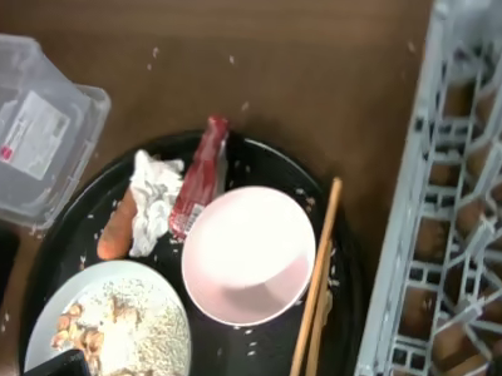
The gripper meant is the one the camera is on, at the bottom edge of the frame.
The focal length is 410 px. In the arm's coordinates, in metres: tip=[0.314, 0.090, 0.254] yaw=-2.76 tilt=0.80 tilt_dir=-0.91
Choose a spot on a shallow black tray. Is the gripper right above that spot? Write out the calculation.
Shallow black tray: pixel (252, 374)
Spot straight below the gripper: (358, 369)
Gap right in the image ~ -0.102 m
Gap up in the image ~ -0.005 m
Image right, in the arm's axes = (cos(yaw), sin(yaw)) = (cos(-2.76), sin(-2.76)) = (-0.928, -0.372)
Image up, in the arm's axes = (-sin(yaw), cos(yaw)) = (0.372, -0.928)
Move = gap right * image right + gap up * image up = -0.102 * (-0.928, -0.372) + (-0.005) * (0.372, -0.928) = (0.093, 0.043) m
Target = tip + move = (0.314, 0.090) + (0.093, 0.043) = (0.407, 0.133) m
Length of the move = sqrt(0.093**2 + 0.043**2) = 0.102 m
Lined up (within 0.02 m)? 0.102 >= 0.02, so no
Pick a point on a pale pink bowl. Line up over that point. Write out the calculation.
Pale pink bowl: pixel (250, 243)
Spot straight below the gripper: (358, 369)
Gap right in the image ~ -0.105 m
Gap up in the image ~ 0.112 m
Image right, in the arm's axes = (cos(yaw), sin(yaw)) = (cos(-2.76), sin(-2.76)) = (-0.928, -0.372)
Image up, in the arm's axes = (-sin(yaw), cos(yaw)) = (0.372, -0.928)
Move = gap right * image right + gap up * image up = -0.105 * (-0.928, -0.372) + 0.112 * (0.372, -0.928) = (0.139, -0.065) m
Target = tip + move = (0.314, 0.090) + (0.139, -0.065) = (0.453, 0.025) m
Length of the move = sqrt(0.139**2 + (-0.065)**2) = 0.153 m
Lined up to begin with (within 0.02 m)? 0.153 >= 0.02, so no
